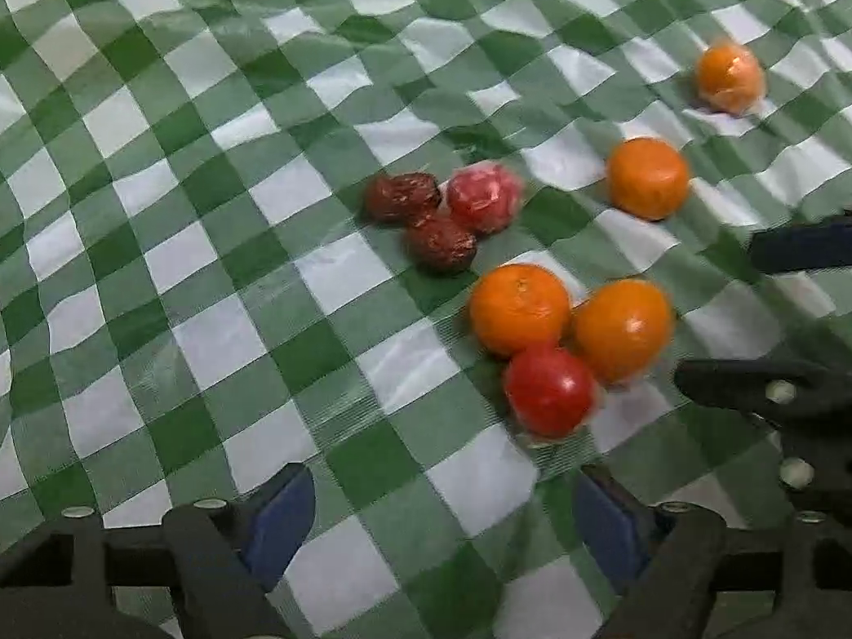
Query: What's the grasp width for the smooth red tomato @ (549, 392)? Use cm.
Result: 3.1 centimetres
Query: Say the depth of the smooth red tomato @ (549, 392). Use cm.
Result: 19.9 centimetres
